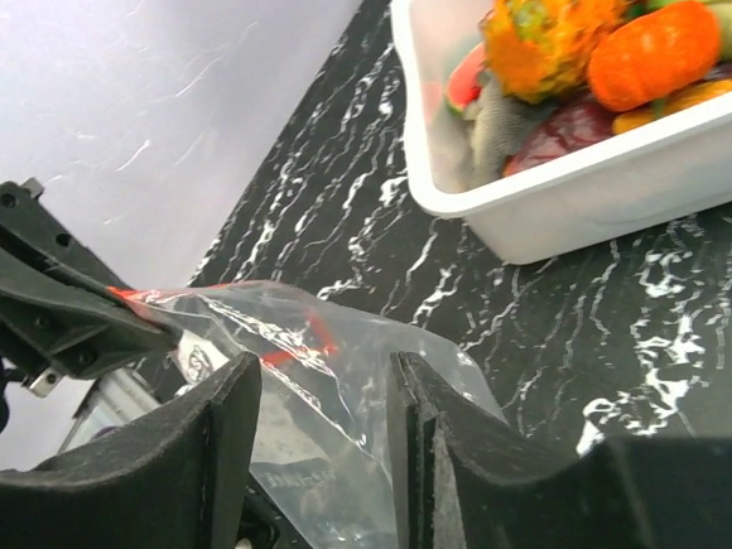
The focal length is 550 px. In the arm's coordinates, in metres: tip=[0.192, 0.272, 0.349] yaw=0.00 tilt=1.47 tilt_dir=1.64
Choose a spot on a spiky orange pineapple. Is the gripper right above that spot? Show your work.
Spiky orange pineapple: at (545, 28)
Going straight down, the gripper lands at: (595, 533)
Offset right in the picture ≈ 0.079 m, ignoring height (the point only appears left of the landing spot because of the viewpoint)
Offset up in the picture ≈ 0.303 m
Picture right, in the arm's axes = (cos(yaw), sin(yaw)) = (cos(0.00), sin(0.00)) = (1.000, 0.000)
Picture up, in the arm's axes = (-sin(yaw), cos(yaw)) = (0.000, 1.000)
Move = offset right × picture right + offset up × picture up = 0.079 × (1.000, 0.000) + 0.303 × (0.000, 1.000) = (0.079, 0.303) m
Goal = tip + move = (0.192, 0.272) + (0.079, 0.303) = (0.271, 0.575) m
Distance to move = √(0.079² + 0.303²) = 0.313 m
Lined up (within 0.02 m)? 0.313 ≥ 0.02, so no
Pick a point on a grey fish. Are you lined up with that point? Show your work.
Grey fish: at (505, 116)
Going straight down, the gripper lands at: (595, 533)
Offset right in the picture ≈ 0.026 m, ignoring height (the point only appears left of the landing spot because of the viewpoint)
Offset up in the picture ≈ 0.316 m
Picture right, in the arm's axes = (cos(yaw), sin(yaw)) = (cos(0.00), sin(0.00)) = (1.000, 0.000)
Picture up, in the arm's axes = (-sin(yaw), cos(yaw)) = (0.000, 1.000)
Move = offset right × picture right + offset up × picture up = 0.026 × (1.000, 0.000) + 0.316 × (0.000, 1.000) = (0.026, 0.316) m
Goal = tip + move = (0.192, 0.272) + (0.026, 0.316) = (0.218, 0.588) m
Distance to move = √(0.026² + 0.316²) = 0.317 m
Lined up (within 0.02 m)? 0.317 ≥ 0.02, so no
